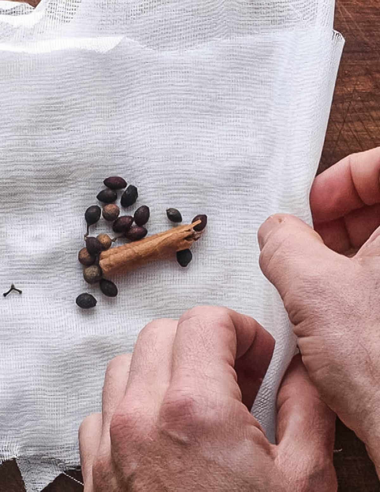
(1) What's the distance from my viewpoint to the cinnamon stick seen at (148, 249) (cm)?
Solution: The cinnamon stick seen at (148, 249) sits about 38.7 cm away.
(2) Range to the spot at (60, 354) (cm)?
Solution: Depth: 38.2 cm.
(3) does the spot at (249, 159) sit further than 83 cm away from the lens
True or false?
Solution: false
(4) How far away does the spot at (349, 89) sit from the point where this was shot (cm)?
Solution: The depth is 40.6 cm.
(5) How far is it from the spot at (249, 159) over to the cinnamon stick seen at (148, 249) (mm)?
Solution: I'd say 51 mm.
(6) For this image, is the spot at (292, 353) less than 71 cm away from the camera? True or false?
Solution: true
